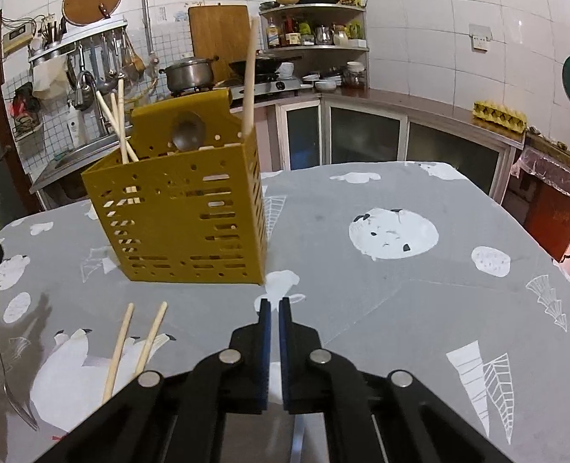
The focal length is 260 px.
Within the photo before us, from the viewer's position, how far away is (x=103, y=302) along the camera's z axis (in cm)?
21.9

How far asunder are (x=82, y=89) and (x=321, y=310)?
4.549ft

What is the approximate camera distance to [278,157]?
140.1cm

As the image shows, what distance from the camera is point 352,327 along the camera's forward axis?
192 mm

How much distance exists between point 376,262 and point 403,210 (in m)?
0.11

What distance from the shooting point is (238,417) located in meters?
0.14

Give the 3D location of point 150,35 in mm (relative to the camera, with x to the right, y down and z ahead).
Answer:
(-760, -1142, 1049)

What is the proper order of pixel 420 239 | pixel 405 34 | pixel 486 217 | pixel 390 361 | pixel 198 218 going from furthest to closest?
pixel 405 34 → pixel 486 217 → pixel 420 239 → pixel 198 218 → pixel 390 361

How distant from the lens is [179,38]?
1.18 metres

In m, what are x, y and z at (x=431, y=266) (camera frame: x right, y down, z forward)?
(0.150, 0.034, 0.236)

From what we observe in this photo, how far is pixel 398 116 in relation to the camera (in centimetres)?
106.3

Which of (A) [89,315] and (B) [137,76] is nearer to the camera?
(A) [89,315]

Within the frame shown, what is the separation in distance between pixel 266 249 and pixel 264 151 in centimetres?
119.6

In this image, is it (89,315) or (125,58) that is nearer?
(89,315)

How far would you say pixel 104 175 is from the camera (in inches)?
6.88

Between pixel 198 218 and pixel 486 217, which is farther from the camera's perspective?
pixel 486 217

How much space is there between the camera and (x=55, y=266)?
0.865 ft

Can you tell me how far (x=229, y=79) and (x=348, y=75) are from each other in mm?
830

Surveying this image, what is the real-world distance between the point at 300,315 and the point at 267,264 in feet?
0.23

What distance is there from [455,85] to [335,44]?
844mm

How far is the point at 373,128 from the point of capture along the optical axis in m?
1.23

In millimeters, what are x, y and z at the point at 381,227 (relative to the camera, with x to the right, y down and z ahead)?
(112, -6, 292)

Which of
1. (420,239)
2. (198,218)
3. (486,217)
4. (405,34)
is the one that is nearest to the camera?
(198,218)
